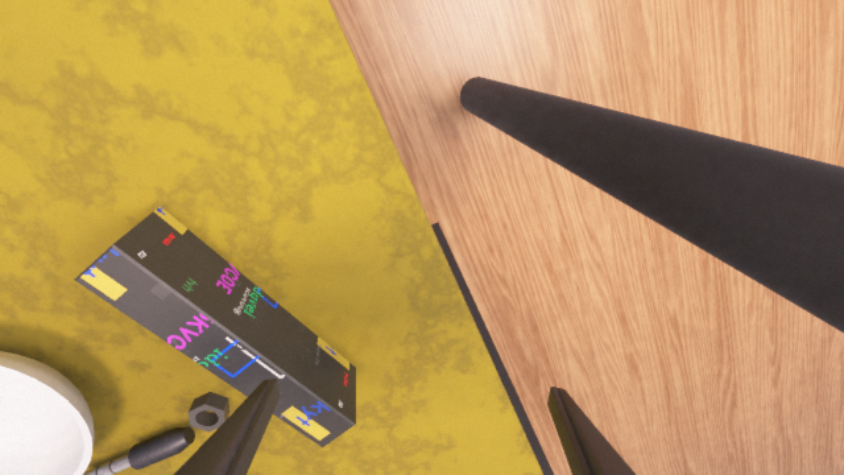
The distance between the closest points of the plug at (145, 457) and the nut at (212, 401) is 7 mm.
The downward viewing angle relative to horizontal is 64°.
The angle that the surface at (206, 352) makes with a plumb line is 90°.
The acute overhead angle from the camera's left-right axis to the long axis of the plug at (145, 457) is 22°.
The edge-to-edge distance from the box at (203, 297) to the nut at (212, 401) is 39 mm.
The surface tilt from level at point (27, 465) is 51°.
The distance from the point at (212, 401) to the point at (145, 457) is 43 mm.
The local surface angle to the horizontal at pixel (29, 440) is 22°.
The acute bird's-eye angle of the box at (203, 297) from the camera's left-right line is 52°.
